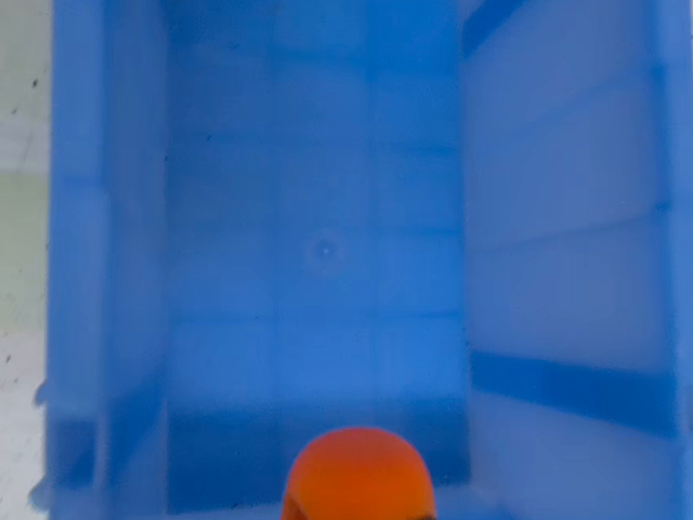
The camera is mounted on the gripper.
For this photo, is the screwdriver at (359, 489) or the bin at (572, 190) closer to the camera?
The screwdriver
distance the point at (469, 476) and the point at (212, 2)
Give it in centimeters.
Approx. 21.4 cm
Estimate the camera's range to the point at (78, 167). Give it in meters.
Approx. 0.108 m
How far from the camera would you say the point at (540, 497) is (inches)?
Approx. 7.4 in
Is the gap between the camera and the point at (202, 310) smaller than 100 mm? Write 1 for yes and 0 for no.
0
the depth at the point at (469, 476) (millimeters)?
Approx. 236 mm
